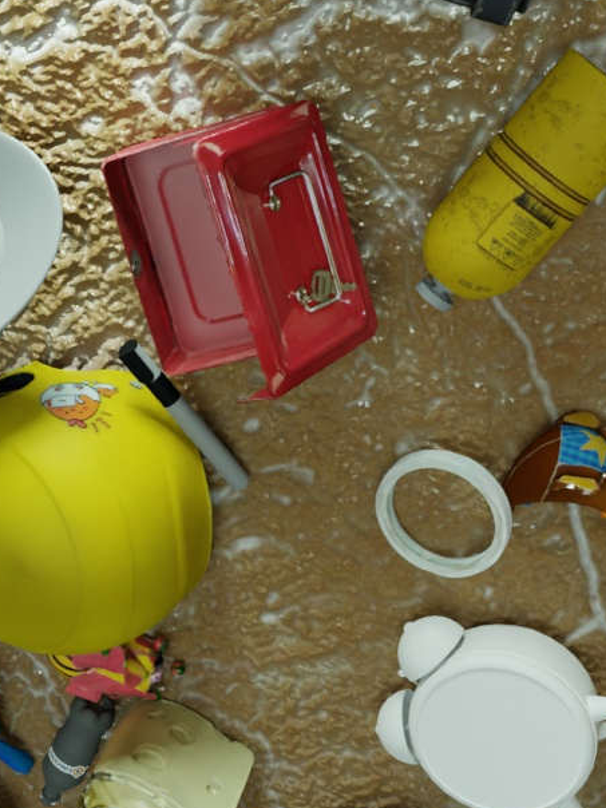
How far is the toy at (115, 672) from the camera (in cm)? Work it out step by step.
Edge pixels: (65, 690), (183, 664)
Real size ≈ 9.2 cm
Size in the image = √((183 - 65)² + (690 - 664)²) = 121 px
Focal length ≈ 1230 px
Distance from the camera = focal length · real size / size in the image = 1230 · 9.2 / 121 = 93.5 cm
